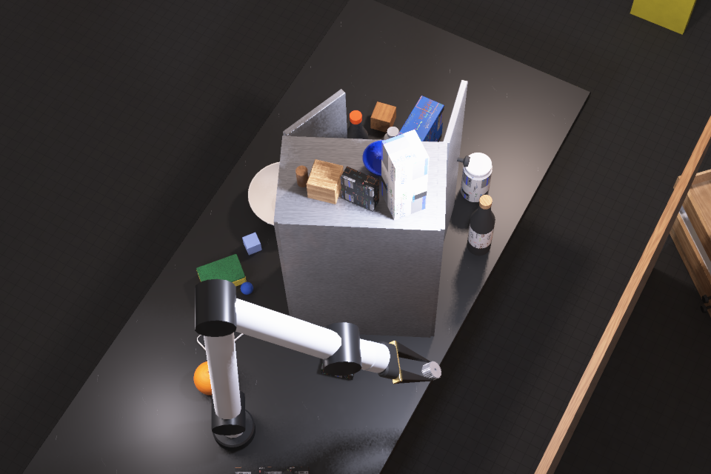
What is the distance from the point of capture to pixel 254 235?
3.000 m

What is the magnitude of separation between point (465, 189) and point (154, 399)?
0.932m

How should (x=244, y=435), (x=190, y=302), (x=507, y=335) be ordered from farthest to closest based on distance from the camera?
(x=507, y=335)
(x=190, y=302)
(x=244, y=435)

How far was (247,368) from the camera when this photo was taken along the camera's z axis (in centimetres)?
287.4

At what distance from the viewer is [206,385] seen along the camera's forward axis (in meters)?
2.788

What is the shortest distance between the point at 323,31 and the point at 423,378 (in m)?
2.081

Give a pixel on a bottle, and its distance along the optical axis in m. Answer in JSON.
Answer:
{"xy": [481, 227], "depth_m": 2.875}

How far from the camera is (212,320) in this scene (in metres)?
2.135

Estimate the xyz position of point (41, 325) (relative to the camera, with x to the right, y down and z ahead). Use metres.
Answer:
(-0.991, 0.280, 3.774)

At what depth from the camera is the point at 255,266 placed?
2.999m

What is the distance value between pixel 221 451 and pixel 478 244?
799 mm

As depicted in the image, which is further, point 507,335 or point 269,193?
point 507,335

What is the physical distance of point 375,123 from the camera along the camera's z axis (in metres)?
3.153

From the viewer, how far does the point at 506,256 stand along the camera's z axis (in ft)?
12.646

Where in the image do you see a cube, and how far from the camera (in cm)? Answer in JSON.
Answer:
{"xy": [252, 244], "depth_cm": 298.9}

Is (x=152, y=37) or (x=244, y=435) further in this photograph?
(x=152, y=37)

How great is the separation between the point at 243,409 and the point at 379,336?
1.352ft

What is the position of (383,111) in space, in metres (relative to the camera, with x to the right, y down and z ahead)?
(0.073, -0.331, 3.144)

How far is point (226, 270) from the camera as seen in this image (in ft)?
9.700
